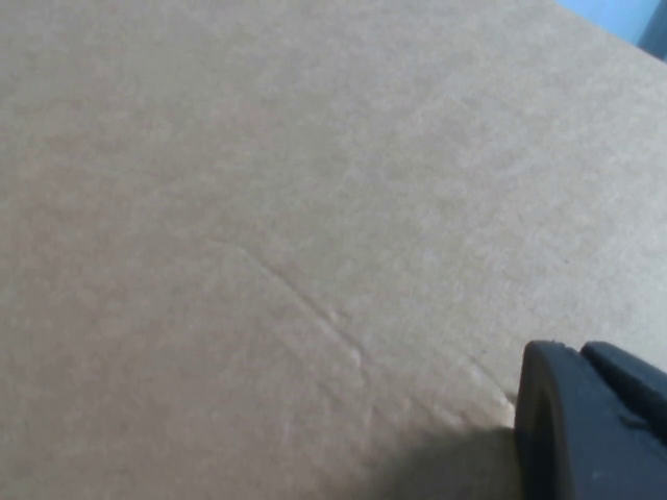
Q1. Range to the point at (572, 171) (cm)? Format: JSON
A1. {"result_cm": 17.1}

Q2. Is the point at (479, 161) more distant from the camera than 8.6 cm? Format: JSON
A2. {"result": true}

Q3. Camera distance of the point at (473, 272) (cm)? Format: JSON
A3. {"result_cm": 14.6}

Q4. Estimate the distance from the camera to the point at (588, 100). (Unit: cm) Format: JSON
A4. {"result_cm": 19.3}

